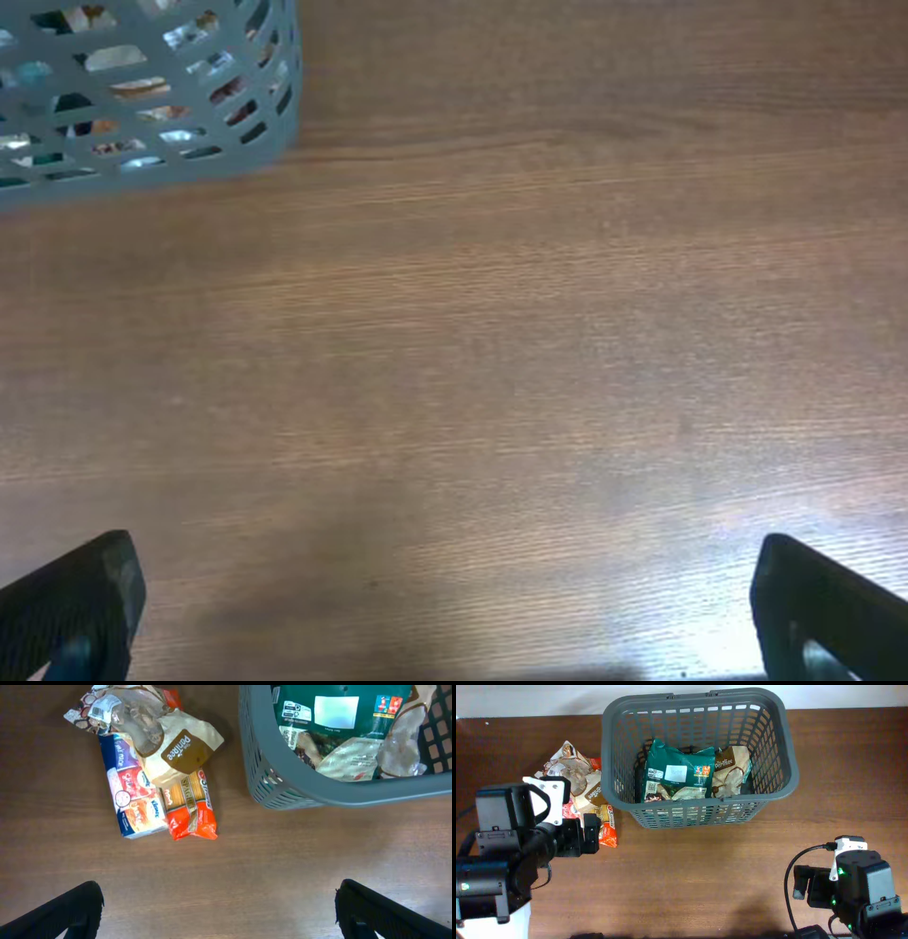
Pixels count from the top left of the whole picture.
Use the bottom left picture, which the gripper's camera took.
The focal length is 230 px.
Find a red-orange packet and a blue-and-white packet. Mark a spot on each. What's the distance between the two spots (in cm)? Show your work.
Red-orange packet: pixel (190, 808), depth ~ 38.7 cm
Blue-and-white packet: pixel (131, 791), depth ~ 36.9 cm
Offset in the image plane ~ 9.9 cm
Depth offset = 38.7 - 36.9 = 1.8 cm
Straight-line distance = sqrt(offset in the image plane**2 + depth offset**2) = sqrt(9.9**2 + 1.8**2) = 10.1 cm
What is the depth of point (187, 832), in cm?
37.8
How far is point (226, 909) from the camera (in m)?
0.403
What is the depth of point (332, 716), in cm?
33.6
